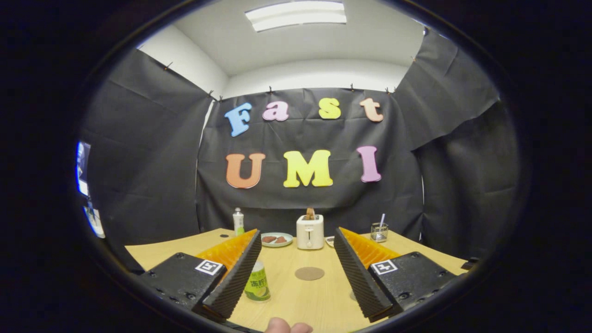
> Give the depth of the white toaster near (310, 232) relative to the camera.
58.2 cm.
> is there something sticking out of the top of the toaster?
Yes, something brown is sticking out of the top of the toaster.
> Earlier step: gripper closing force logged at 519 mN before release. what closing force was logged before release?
The logged closing force was 519 mN.
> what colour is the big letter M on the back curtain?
Yellow
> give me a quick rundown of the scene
A two-jaw gripper with orange inner faces and black-and-white markers reaches over a light wood table. On the table are a toaster, a plate with food on it, a bottle, a green can-like container and some flat round discs. Dark curtains surround the area, with colourful letters on the back one and a ceiling light above.
